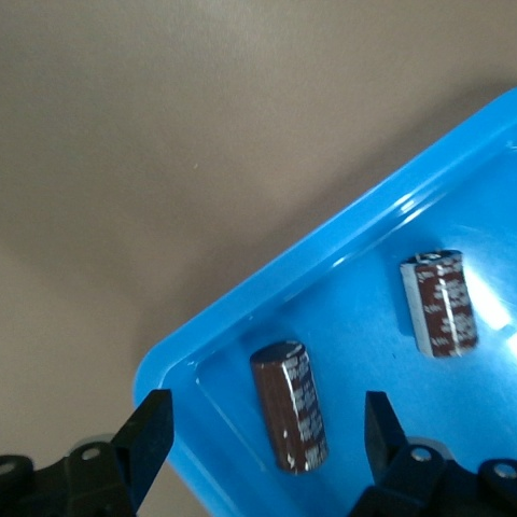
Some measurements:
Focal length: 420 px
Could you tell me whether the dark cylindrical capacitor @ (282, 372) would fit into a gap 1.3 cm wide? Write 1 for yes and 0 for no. 0
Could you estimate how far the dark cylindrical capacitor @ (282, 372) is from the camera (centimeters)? About 20.2 cm from the camera.
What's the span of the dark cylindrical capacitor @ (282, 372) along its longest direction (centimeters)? Looks like 6.6 cm.
